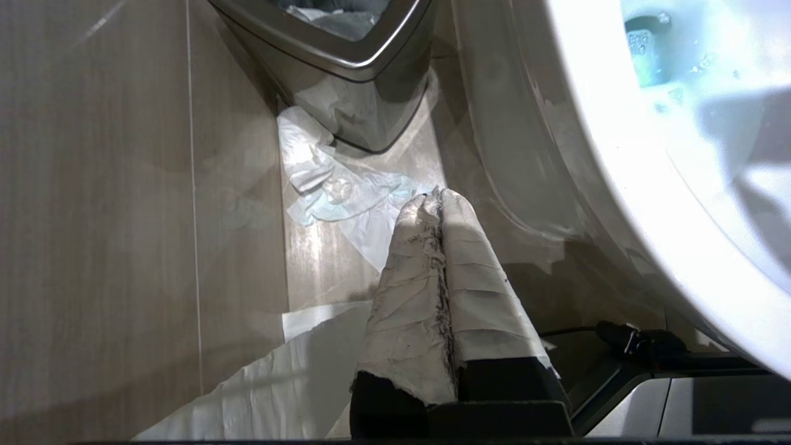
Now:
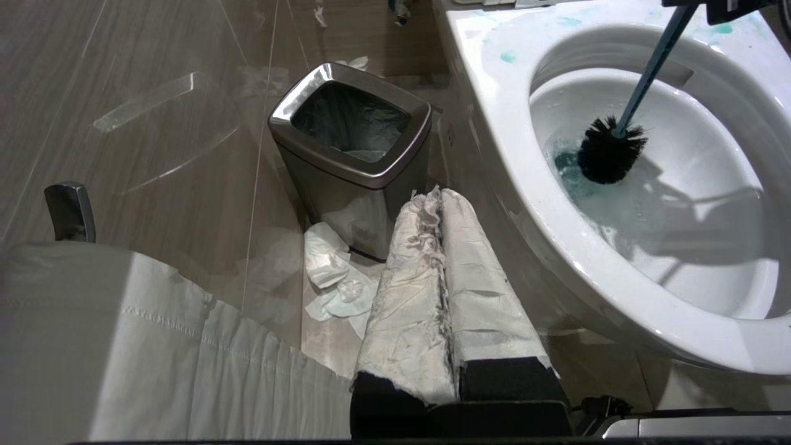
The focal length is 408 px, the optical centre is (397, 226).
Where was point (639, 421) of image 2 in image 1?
[671, 380]
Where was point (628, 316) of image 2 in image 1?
[724, 332]
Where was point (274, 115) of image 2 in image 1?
out of view
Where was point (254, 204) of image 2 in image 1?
[193, 107]
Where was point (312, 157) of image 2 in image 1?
[266, 32]
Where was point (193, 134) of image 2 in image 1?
[39, 22]
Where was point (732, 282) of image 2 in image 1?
out of view
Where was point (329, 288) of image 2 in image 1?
[312, 189]
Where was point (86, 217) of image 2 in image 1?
out of view
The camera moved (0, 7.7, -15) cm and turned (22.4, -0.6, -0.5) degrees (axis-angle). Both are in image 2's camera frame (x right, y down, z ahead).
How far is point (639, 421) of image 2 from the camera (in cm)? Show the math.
Match in image 1: (671, 380)
Lens distortion: small
Without the rotation = (671, 380) rotated by (-22.4, 0.6, 0.5) degrees = (754, 614)
Shift in y = 614 - 421 = 193 px
Pixels from centre = 614 - 226 = 388 px
Depth = (focal length * move down - pixels from centre * move ahead) / shift = (408 * 7.7 - 388 * (-15)) / 193 = (3141.6 - (-5820)) / 193 = 8961.6 / 193 = 46.4 cm
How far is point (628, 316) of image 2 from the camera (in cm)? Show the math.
Match in image 1: (724, 332)
Lens distortion: small
Without the rotation = (724, 332) rotated by (-22.4, 0.6, 0.5) degrees = (801, 539)
Shift in y = 539 - 316 = 223 px
Pixels from centre = 539 - 226 = 313 px
Depth = (focal length * move down - pixels from centre * move ahead) / shift = (408 * 7.7 - 313 * (-15)) / 223 = (3141.6 - (-4695)) / 223 = 7836.6 / 223 = 35.1 cm
